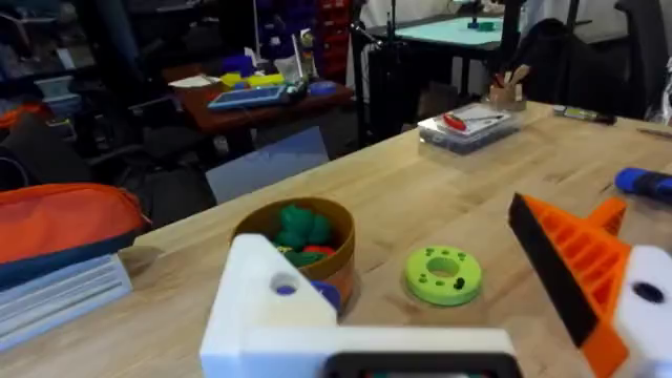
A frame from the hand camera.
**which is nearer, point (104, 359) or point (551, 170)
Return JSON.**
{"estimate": "point (104, 359)"}

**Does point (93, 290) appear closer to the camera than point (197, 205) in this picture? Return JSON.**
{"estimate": true}

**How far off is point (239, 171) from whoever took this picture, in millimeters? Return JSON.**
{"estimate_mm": 1547}

